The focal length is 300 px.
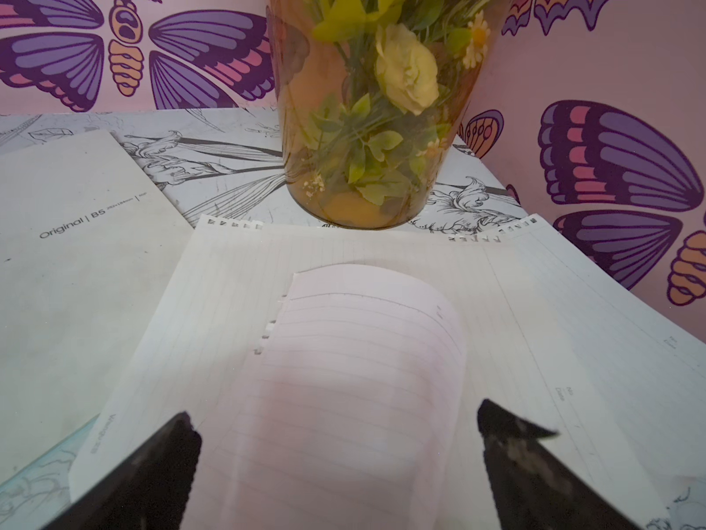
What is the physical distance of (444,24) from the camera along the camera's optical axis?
0.519 ft

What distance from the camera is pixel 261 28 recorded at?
0.340 m

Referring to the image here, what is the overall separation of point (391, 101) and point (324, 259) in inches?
4.42

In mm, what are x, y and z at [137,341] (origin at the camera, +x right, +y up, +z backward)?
(-132, -43, -175)

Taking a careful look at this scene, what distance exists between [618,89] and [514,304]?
187 millimetres

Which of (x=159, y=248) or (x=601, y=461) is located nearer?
(x=601, y=461)

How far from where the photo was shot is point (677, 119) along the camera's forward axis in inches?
8.71

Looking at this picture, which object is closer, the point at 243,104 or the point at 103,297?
the point at 103,297

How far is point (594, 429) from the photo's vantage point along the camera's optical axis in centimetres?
18.0

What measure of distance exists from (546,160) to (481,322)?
20.8cm

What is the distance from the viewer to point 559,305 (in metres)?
0.233

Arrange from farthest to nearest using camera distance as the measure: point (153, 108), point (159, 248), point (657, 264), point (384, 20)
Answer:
point (153, 108) → point (657, 264) → point (159, 248) → point (384, 20)

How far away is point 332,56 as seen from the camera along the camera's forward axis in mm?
168

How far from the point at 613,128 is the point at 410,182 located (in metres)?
0.180

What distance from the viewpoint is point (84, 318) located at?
0.178 meters

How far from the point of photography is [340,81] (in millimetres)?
177

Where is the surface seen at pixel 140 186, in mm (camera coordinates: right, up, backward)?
(-192, 66, -257)

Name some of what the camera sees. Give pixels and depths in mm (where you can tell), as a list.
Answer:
- vase (363, 137): 202 mm
- loose pages (563, 321): 225 mm
- smaller curled page (363, 366)
